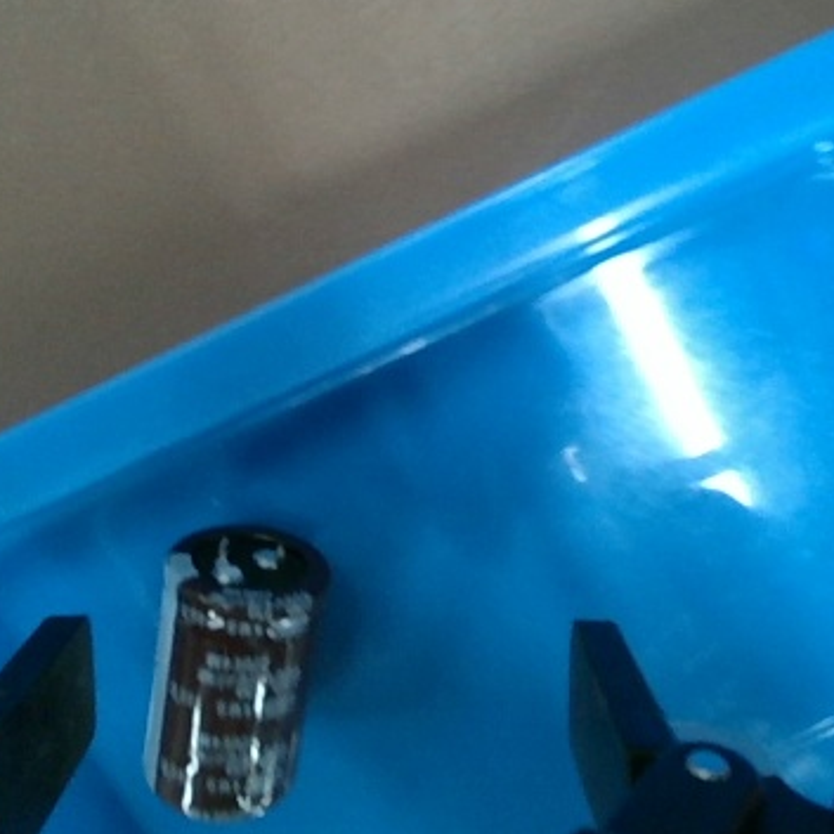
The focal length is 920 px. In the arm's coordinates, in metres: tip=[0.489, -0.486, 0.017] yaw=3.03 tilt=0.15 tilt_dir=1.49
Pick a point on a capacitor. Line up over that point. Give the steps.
Capacitor: pixel (235, 674)
Where the gripper would land: (336, 611)
Offset right in the picture ~ -0.016 m
Offset up in the picture ~ 0.003 m
Picture right, in the arm's axes = (cos(yaw), sin(yaw)) = (cos(3.03), sin(3.03)) = (-0.994, 0.111)
Picture up, in the arm's axes = (-sin(yaw), cos(yaw)) = (-0.111, -0.994)
Move = offset right * picture right + offset up * picture up = -0.016 * (-0.994, 0.111) + 0.003 * (-0.111, -0.994) = (0.016, -0.005) m
New position = tip + move = (0.489, -0.486) + (0.016, -0.005) = (0.505, -0.491) m
Distance to move = sqrt(0.016**2 + (-0.005)**2) = 0.017 m
Lined up already (within 0.02 m)? 0.017 < 0.02, so yes
